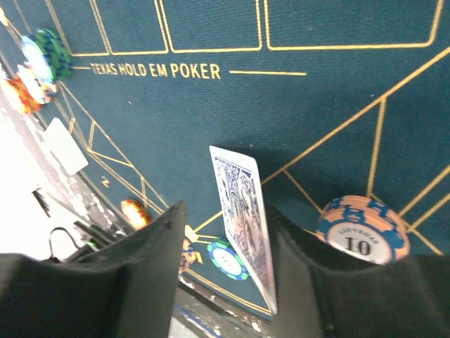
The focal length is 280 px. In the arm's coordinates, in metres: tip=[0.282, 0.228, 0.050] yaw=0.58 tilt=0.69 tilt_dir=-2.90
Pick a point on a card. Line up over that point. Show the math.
Card: at (235, 168)
Spot straight below the gripper: (235, 197)
Offset right in the picture ≈ -0.002 m
Offset up in the picture ≈ 0.017 m
Picture right, in the arm's axes = (cos(yaw), sin(yaw)) = (cos(0.58), sin(0.58)) = (0.836, 0.548)
Picture up, in the arm's axes = (-sin(yaw), cos(yaw)) = (-0.548, 0.836)
Move = offset right * picture right + offset up * picture up = -0.002 * (0.836, 0.548) + 0.017 * (-0.548, 0.836) = (-0.011, 0.013) m
New position = tip + move = (0.282, 0.228) + (-0.011, 0.013) = (0.271, 0.241) m
Distance to move = sqrt((-0.011)^2 + 0.013^2) = 0.017 m
Lined up before moving (within 0.02 m)? 0.017 < 0.02, so yes
